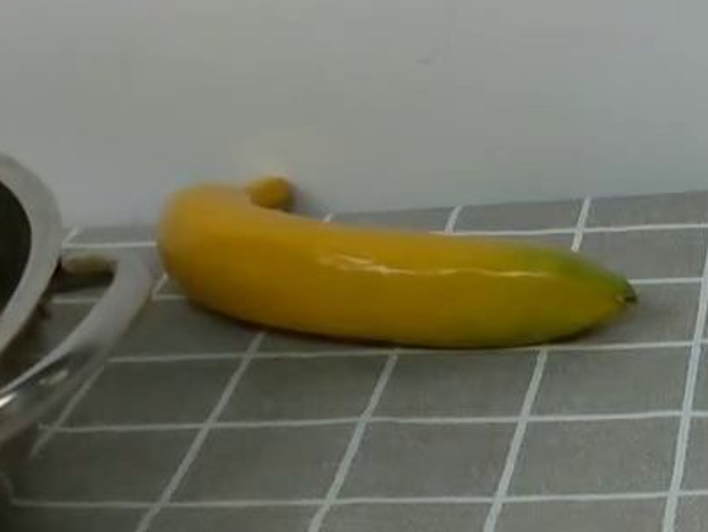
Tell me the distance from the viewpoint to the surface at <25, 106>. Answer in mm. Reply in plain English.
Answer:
The distance from the camera to the surface at <25, 106> is 576 mm.
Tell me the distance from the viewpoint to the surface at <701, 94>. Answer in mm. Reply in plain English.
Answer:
The distance from the camera to the surface at <701, 94> is 517 mm.
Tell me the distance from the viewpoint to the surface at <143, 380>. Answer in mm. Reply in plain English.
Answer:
The distance from the camera to the surface at <143, 380> is 488 mm.
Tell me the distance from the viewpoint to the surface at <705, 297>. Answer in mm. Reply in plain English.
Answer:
The distance from the camera to the surface at <705, 297> is 466 mm.
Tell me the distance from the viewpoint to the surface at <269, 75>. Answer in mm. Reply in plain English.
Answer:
The distance from the camera to the surface at <269, 75> is 549 mm.
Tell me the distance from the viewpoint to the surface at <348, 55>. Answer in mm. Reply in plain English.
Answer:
The distance from the camera to the surface at <348, 55> is 538 mm.
